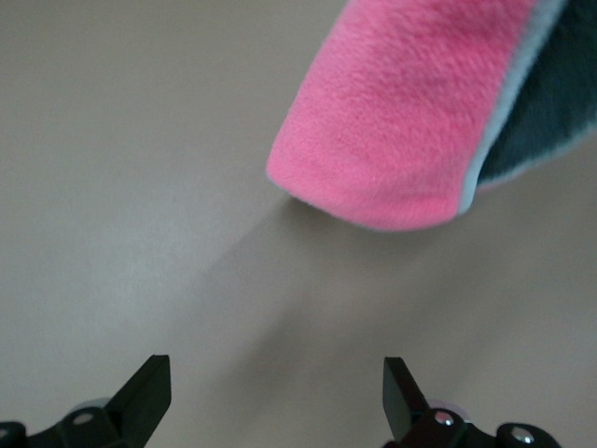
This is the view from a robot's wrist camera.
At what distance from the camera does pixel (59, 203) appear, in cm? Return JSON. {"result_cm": 30.7}
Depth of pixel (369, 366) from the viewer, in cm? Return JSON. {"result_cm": 33.5}
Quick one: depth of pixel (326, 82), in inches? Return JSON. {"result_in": 6.8}
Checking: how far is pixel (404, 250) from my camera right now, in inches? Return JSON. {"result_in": 14.0}
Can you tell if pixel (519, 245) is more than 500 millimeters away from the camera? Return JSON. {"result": false}
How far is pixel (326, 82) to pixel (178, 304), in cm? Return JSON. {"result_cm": 22.9}
